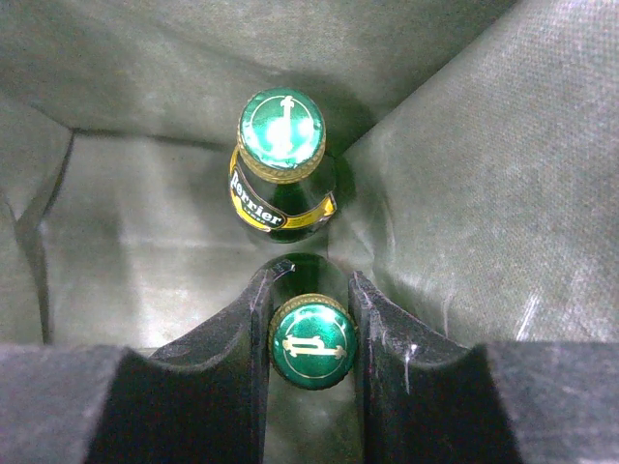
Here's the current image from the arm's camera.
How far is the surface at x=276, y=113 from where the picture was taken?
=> 112 mm
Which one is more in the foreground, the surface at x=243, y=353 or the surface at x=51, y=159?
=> the surface at x=243, y=353
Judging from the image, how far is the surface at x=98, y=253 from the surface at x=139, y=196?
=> 52 mm
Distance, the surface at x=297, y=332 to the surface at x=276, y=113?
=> 63 mm
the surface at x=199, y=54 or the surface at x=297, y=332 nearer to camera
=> the surface at x=297, y=332
